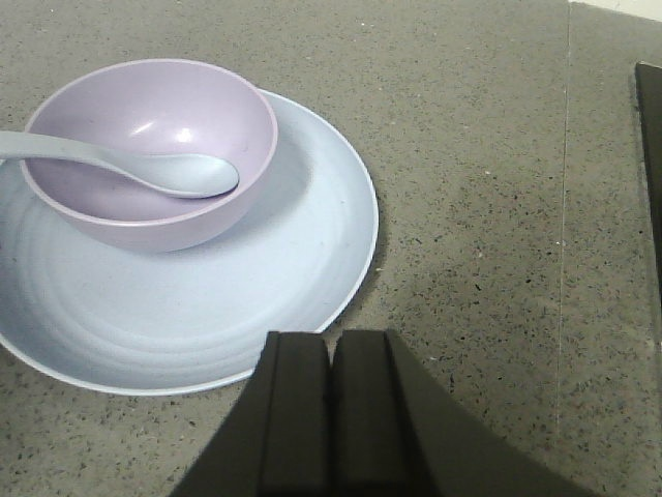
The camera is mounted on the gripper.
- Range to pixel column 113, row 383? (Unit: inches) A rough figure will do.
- 9 in
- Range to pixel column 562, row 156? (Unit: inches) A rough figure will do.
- 15 in
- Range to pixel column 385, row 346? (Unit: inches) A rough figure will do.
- 4 in
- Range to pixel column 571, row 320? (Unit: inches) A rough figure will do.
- 12 in
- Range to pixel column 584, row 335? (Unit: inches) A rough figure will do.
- 12 in
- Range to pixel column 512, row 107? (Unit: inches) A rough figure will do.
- 17 in
